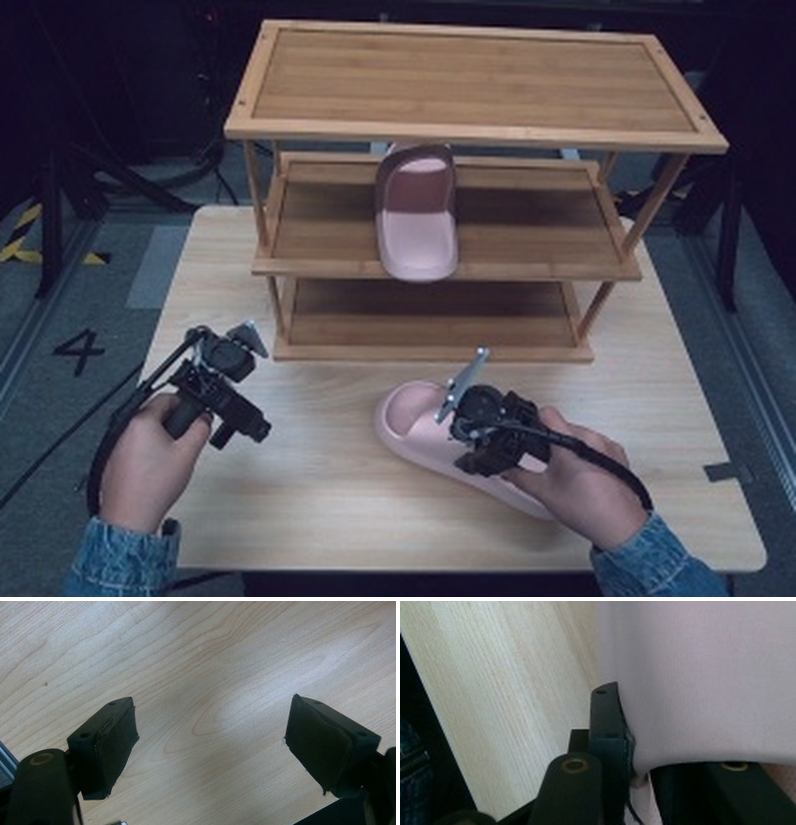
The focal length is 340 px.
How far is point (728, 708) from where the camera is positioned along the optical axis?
0.079 meters

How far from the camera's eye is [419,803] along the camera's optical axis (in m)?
0.243

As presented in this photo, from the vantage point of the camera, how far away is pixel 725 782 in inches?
2.66

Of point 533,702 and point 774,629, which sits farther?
point 533,702

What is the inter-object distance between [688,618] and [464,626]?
135 millimetres

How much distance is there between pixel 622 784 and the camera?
0.270 ft

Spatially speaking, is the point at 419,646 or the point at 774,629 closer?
the point at 774,629

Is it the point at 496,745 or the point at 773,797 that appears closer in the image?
the point at 773,797

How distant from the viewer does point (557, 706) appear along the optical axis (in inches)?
7.10

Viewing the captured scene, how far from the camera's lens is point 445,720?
0.184 m

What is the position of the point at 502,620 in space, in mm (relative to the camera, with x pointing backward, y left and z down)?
(-177, 51, -50)

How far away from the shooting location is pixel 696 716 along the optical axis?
0.080 meters

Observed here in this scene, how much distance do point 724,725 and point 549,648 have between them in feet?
0.392

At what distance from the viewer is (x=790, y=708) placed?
78mm

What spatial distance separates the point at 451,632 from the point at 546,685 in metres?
0.058

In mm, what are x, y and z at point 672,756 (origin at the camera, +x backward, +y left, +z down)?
(-79, -17, 10)

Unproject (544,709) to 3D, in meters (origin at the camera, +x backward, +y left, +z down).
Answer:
(-0.181, 0.028, -0.002)

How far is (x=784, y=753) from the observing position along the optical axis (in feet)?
0.247

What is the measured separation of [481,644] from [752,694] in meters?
0.144

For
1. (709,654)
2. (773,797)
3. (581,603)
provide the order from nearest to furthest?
(773,797)
(709,654)
(581,603)

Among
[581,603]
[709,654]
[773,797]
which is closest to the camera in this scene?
[773,797]

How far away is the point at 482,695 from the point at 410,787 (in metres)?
0.103

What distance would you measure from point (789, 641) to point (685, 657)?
1.00 inches
